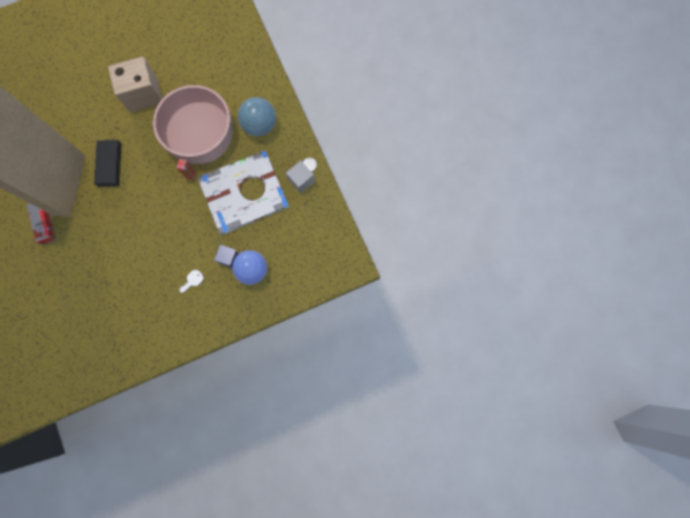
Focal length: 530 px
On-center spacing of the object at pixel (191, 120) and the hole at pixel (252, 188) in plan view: 6 inches
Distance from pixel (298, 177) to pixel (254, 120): 5 inches
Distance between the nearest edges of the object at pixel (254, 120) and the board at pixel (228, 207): 1 inch
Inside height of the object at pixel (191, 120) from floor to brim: 2 inches
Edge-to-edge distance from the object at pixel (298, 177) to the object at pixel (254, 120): 3 inches
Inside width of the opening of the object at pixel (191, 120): 5 inches
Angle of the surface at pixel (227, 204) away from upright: 89°
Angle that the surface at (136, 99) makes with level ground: 90°
